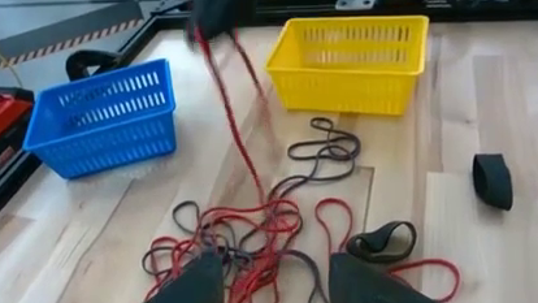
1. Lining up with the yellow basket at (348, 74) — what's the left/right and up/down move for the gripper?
right 3.6 inches; up 1.1 inches
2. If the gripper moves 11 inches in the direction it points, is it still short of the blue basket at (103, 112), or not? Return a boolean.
true
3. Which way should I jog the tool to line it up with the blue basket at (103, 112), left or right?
left
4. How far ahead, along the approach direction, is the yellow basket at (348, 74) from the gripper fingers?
roughly 12.4 inches
